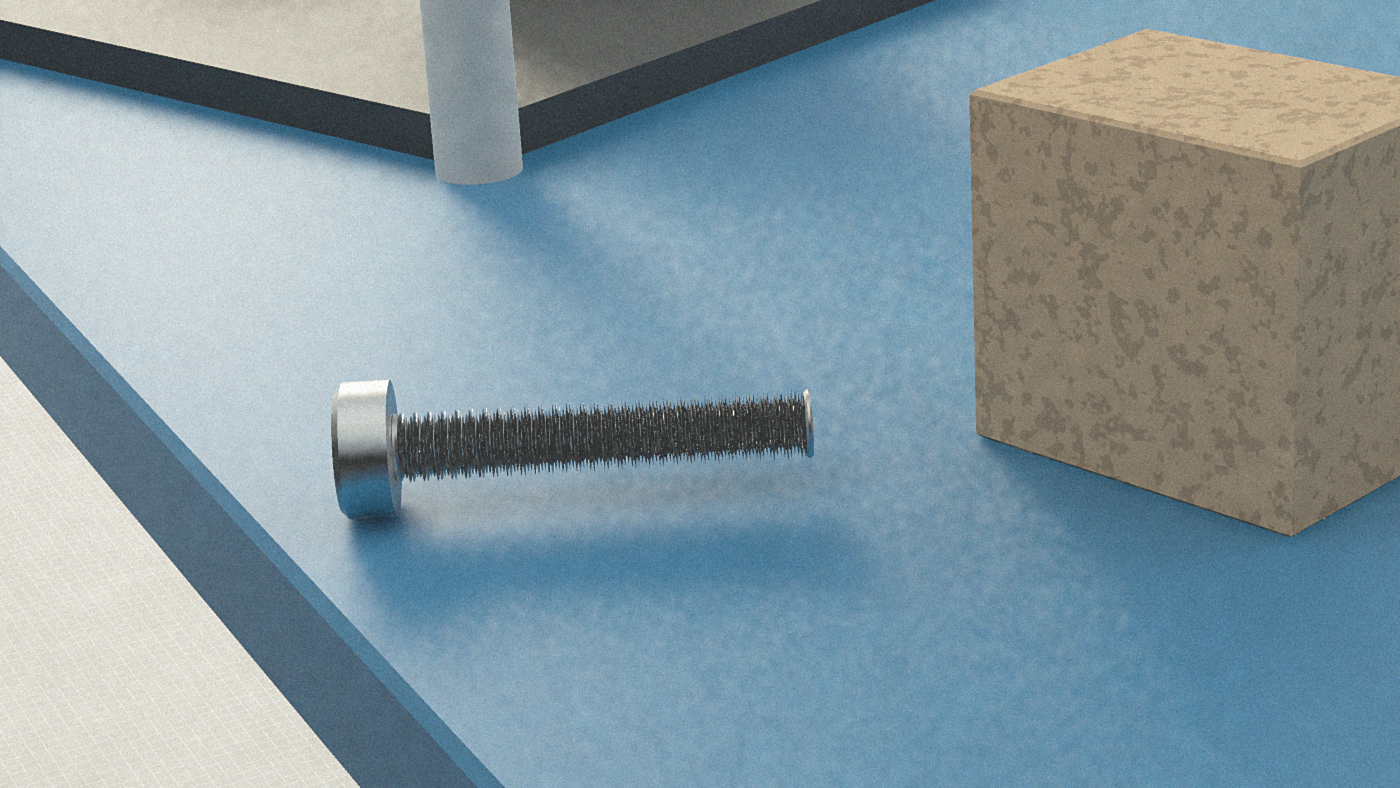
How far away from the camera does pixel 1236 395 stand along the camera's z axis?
458 millimetres

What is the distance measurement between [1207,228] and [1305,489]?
44mm

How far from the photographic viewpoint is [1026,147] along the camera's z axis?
1.555 ft

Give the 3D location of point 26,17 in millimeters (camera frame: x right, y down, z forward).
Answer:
(-177, -99, 767)

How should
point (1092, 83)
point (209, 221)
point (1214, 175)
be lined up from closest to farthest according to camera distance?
point (1214, 175) → point (1092, 83) → point (209, 221)

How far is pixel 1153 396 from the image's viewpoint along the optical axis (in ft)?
1.543

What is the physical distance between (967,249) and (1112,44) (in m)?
0.099

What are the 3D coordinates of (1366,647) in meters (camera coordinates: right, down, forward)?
(0.097, 0.037, 0.424)

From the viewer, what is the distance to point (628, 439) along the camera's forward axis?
18.87 inches

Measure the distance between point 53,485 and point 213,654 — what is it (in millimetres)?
327

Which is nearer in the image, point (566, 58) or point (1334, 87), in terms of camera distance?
point (1334, 87)

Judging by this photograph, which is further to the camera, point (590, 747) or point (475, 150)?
point (475, 150)

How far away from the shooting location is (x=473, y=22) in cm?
63.6

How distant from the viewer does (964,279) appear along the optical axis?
0.576m

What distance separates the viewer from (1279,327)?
44.7 cm

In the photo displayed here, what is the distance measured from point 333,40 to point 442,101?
0.093 m

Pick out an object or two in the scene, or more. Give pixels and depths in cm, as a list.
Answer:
- bolt (457,444): 47.9 cm

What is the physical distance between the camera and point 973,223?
488 mm
